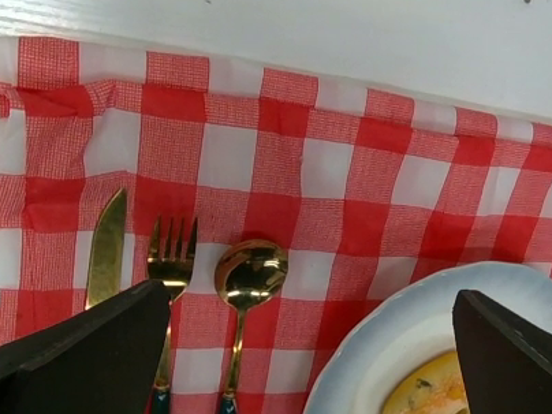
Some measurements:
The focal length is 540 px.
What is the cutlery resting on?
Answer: A red and white checkered cloth
Tell me how much more distant the fork at (171,269) is than the surface at (507,345). Give it in centimetres. Number only.
Answer: 18.1
If I'm looking through this camera, how far away is the surface at (513,168)? Give it in centimetres. Number only.
Answer: 31.4
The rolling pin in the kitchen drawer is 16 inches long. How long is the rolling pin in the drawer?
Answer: 16 inches
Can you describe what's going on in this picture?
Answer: A gold-coloured knife, fork and spoon are laid out side by side on a red and white checkered cloth. To the right is a pale round dish with some yellowish food in it, and a plain white surface shows beyond the cloth. Dark gripper fingers reach in from the lower corners.
Quick sanity check: the knife at (104,252) more than 10 cm out from the camera? Answer yes or no.
Answer: yes
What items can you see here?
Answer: Knife, fork, spoon, dish with food, checkered cloth
